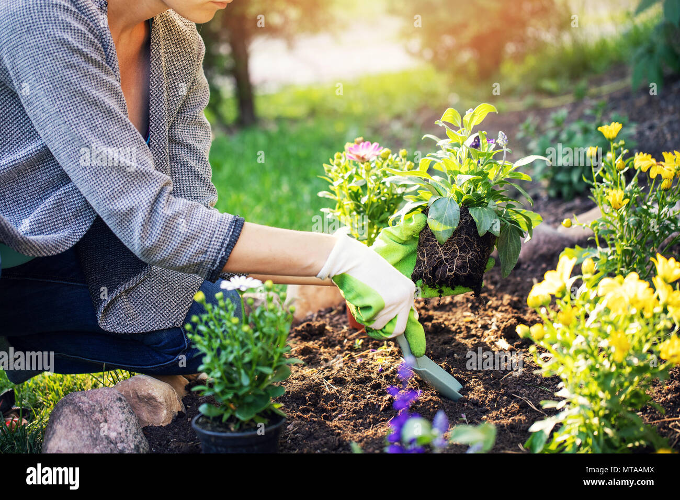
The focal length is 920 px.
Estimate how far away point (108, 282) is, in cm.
135.8
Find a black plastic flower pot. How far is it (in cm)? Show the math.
Position in the image: (240, 438)
Endpoints: (199, 439), (280, 435)
Size in the image = sqrt((280 - 199)^2 + (439 - 435)^2) = 81 px
True size: about 10.0 cm
Distance from the camera = focal length * true size / size in the image = 920 * 10.0 / 81 = 113.6 cm
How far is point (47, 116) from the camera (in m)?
1.16
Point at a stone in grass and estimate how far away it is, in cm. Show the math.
Position in the image: (94, 425)
Endpoints: (47, 423), (140, 427)
Size in the image = sqrt((140 - 47)^2 + (427 - 423)^2) = 93 px
True size: about 12.3 cm
Distance from the camera = focal length * true size / size in the image = 920 * 12.3 / 93 = 121.7 cm
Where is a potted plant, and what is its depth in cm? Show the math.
Position in the image: (363, 190)
Endpoints: (349, 325), (369, 141)
Size in the image = sqrt((369 - 349)^2 + (325 - 141)^2) = 185 px
True size: about 30.4 cm
Distance from the camera = focal length * true size / size in the image = 920 * 30.4 / 185 = 151.2 cm
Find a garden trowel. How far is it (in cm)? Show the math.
Position in the image: (432, 373)
Endpoints: (395, 339), (460, 398)
Size in the image = sqrt((460 - 395)^2 + (398 - 339)^2) = 88 px
True size: about 12.5 cm
Distance from the camera = focal length * true size / size in the image = 920 * 12.5 / 88 = 130.7 cm
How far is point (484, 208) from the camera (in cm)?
131.7
